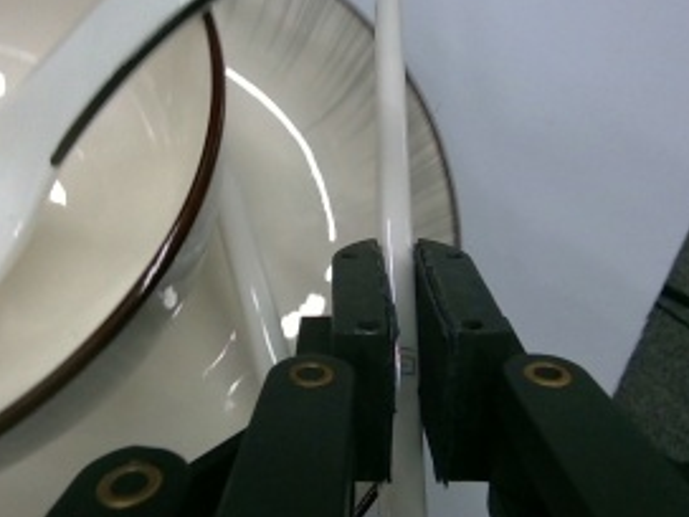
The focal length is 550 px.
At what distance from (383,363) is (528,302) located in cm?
8.8

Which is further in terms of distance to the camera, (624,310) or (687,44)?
(687,44)

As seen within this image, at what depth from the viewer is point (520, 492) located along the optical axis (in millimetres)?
67

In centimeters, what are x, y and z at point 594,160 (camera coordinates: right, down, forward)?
(7.9, -3.1, 17.1)

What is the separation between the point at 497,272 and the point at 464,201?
23mm

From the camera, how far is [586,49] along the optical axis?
188 mm

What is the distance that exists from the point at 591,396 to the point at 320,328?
1.55 inches

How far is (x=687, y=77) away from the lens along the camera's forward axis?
190 millimetres

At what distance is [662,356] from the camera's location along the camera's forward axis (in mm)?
843

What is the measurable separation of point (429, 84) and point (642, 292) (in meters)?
0.089

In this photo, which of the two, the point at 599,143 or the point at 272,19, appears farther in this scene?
the point at 599,143

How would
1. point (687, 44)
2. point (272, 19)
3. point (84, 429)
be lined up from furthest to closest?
point (687, 44) → point (272, 19) → point (84, 429)

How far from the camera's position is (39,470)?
0.386ft

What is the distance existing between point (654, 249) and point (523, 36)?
83 millimetres

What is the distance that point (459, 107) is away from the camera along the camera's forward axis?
6.76 inches

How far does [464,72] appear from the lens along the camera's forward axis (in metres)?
0.177

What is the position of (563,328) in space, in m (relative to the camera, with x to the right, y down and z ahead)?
(0.060, 0.019, 0.151)

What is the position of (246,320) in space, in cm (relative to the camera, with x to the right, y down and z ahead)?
(-2.4, 1.5, 13.5)

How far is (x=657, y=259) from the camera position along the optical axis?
0.163m

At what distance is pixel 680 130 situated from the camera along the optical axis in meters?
0.181

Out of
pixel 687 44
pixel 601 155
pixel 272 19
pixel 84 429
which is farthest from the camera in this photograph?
pixel 687 44

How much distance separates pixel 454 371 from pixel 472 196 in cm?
9.6

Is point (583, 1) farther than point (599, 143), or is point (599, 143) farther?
point (583, 1)
